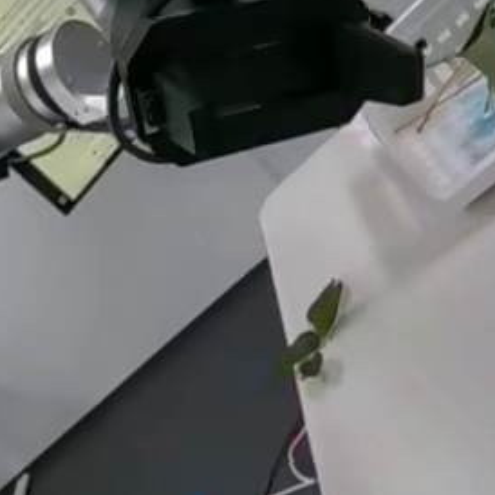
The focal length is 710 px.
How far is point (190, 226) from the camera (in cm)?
266.6
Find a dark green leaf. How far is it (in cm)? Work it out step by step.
Location: (324, 313)
Edges: (314, 329), (340, 284)
Size in pixels = √((340 − 314)² + (329 − 284)²) = 52 px
Actual size ≈ 5.7 cm
Distance = focal length × actual size / size in pixels = 710 × 5.7 / 52 = 77.8 cm
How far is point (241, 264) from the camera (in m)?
2.791
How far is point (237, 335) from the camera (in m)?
2.602
